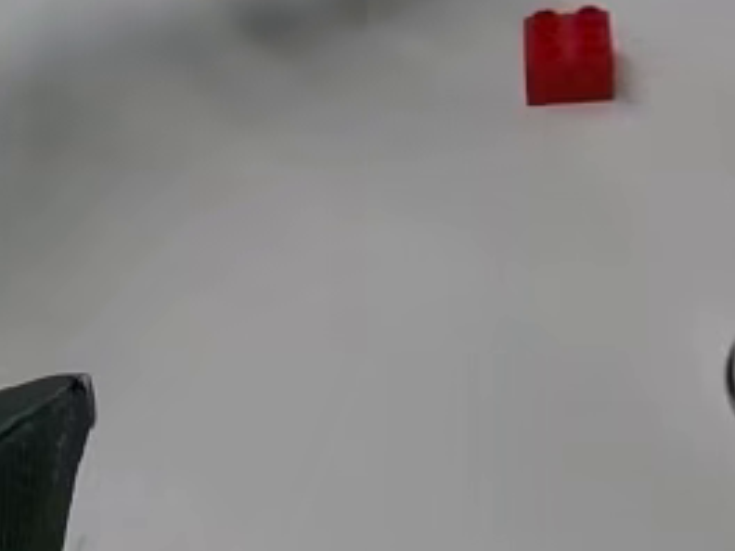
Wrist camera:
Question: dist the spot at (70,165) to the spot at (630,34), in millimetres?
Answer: 212

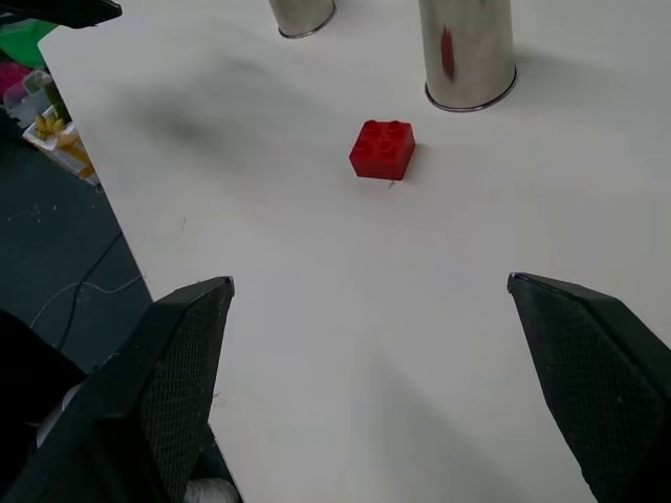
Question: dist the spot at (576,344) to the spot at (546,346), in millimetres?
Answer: 11

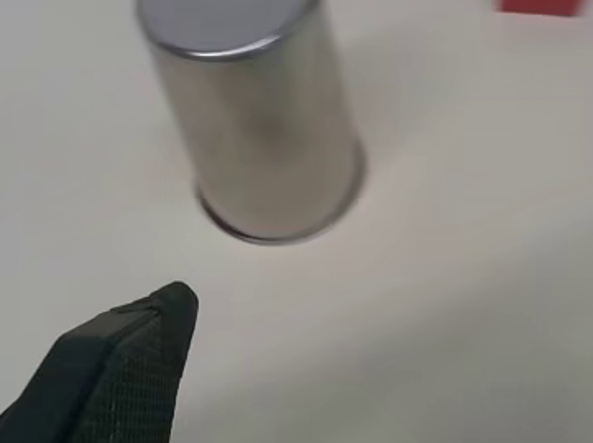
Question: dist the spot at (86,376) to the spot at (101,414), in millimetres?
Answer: 4

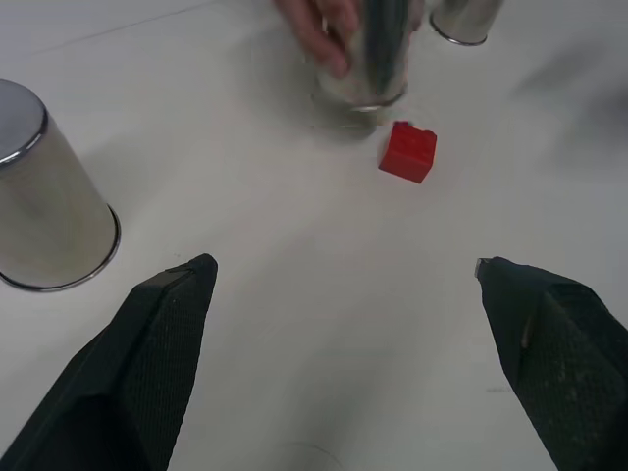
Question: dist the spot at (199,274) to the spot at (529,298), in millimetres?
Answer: 71

